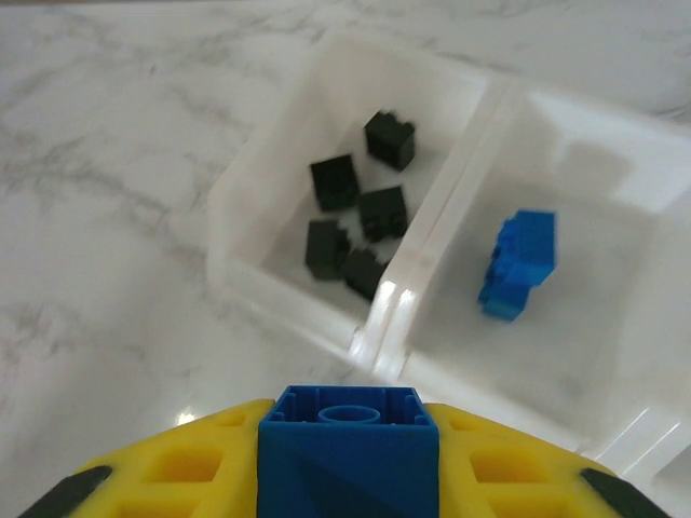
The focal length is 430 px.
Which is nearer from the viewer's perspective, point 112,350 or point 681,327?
point 681,327

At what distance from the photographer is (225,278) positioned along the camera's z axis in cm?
26.4

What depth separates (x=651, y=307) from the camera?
20.8 cm

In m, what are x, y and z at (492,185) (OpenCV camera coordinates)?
(0.104, -0.054, 0.297)

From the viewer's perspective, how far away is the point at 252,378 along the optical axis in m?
0.278

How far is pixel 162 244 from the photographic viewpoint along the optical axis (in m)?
0.325

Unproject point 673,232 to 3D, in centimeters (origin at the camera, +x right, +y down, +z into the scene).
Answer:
(17.7, -1.6, 22.7)

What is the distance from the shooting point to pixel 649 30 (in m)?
0.332

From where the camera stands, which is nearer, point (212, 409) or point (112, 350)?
point (212, 409)

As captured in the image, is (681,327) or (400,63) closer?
(681,327)

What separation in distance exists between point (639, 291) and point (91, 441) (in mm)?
352

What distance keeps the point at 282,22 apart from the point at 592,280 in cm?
34.5

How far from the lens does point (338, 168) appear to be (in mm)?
296

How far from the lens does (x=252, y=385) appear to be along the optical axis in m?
0.276

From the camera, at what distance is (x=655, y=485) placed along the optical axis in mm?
185

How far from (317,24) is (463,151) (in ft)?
0.802

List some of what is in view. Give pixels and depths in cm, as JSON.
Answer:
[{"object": "single blue brick", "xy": [518, 266], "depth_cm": 21.6}, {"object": "held blue brick", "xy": [349, 448], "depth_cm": 7.2}]

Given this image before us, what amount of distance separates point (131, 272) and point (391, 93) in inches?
9.10
